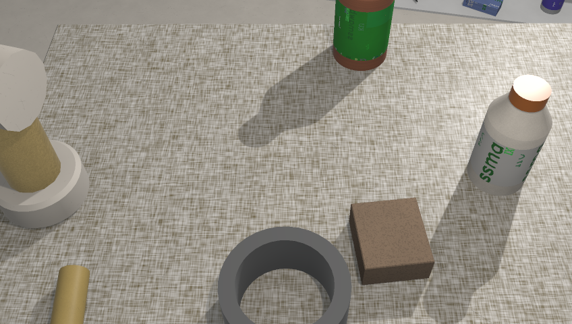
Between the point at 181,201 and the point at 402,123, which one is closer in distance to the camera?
the point at 181,201

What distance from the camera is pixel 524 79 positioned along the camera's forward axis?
49.2cm

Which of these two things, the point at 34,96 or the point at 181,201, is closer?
the point at 34,96

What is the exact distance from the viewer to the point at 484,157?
1.760 ft

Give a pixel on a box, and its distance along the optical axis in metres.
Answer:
(390, 241), 0.499 metres

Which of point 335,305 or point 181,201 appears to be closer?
point 335,305

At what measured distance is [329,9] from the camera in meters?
1.81

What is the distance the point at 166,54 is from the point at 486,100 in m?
0.36

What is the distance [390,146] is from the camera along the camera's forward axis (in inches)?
23.60

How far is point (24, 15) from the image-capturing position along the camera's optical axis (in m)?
1.82

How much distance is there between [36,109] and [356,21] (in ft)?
1.04

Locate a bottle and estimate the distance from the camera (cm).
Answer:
(511, 137), 49.9 cm

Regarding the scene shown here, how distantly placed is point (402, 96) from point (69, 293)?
1.245 feet

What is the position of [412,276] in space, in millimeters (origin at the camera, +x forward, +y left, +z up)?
(504, -106, -96)

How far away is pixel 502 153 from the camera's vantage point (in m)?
0.52

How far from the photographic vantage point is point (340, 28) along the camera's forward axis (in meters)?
0.63

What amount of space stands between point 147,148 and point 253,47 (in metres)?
0.18

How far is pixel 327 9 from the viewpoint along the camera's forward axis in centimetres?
181.3

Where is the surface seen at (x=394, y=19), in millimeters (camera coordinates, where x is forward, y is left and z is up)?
(1781, -320, 421)
